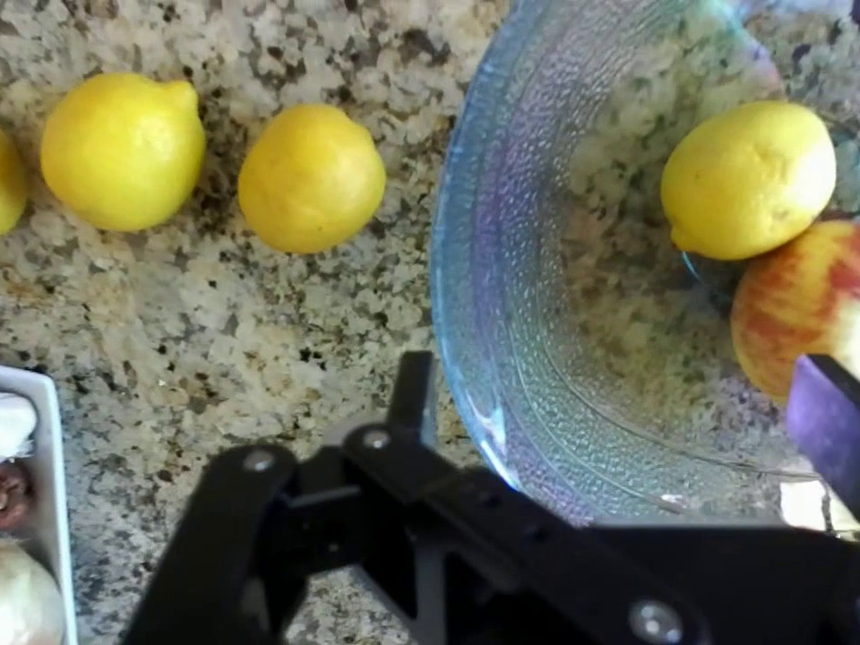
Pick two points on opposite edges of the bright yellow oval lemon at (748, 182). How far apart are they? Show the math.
Physical size ≈ 5.6 cm
Edges: (723, 112), (772, 249)
Size in the image = √((772 - 723)² + (249 - 112)²) = 145 px
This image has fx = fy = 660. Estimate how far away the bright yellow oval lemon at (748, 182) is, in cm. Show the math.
Depth = focal length × physical size / size in the image = 660 × 5.6 / 145 = 25.5 cm
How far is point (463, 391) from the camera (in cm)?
23.5
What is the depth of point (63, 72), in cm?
29.3
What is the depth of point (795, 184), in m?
0.242
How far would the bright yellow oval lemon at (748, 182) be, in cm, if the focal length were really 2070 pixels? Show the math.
Depth = focal length × physical size / size in the image = 2070 × 5.6 / 145 = 79.9 cm
